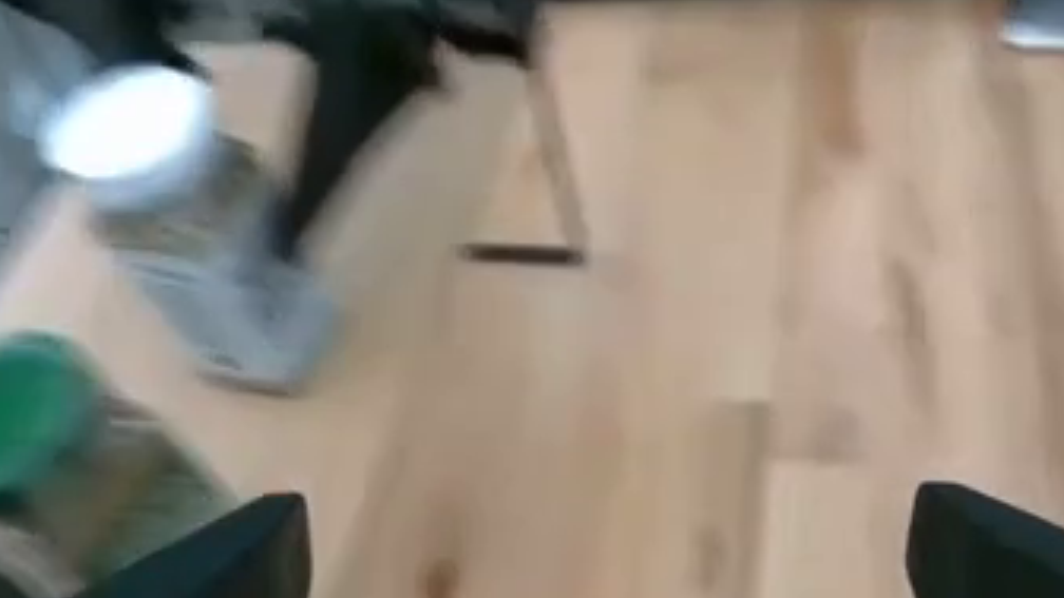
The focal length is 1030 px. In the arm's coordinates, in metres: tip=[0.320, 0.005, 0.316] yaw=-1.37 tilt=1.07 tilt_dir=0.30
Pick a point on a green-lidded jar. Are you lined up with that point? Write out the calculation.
Green-lidded jar: at (42, 450)
Spot straight below the gripper: below the picture
Offset right in the picture: about -0.132 m
Offset up in the picture: about 0.078 m
Picture right, in the arm's axes = (cos(yaw), sin(yaw)) = (cos(-1.37), sin(-1.37)) = (0.199, -0.980)
Picture up, in the arm's axes = (-sin(yaw), cos(yaw)) = (0.980, 0.199)
Move = offset right * picture right + offset up * picture up = -0.132 * (0.199, -0.980) + 0.078 * (0.980, 0.199) = (0.050, 0.145) m
Goal = tip + move = (0.320, 0.005) + (0.050, 0.145) = (0.370, 0.150) m
Distance to move = sqrt(0.050^2 + 0.145^2) = 0.153 m
Lined up (within 0.02 m)? 0.153 >= 0.02, so no
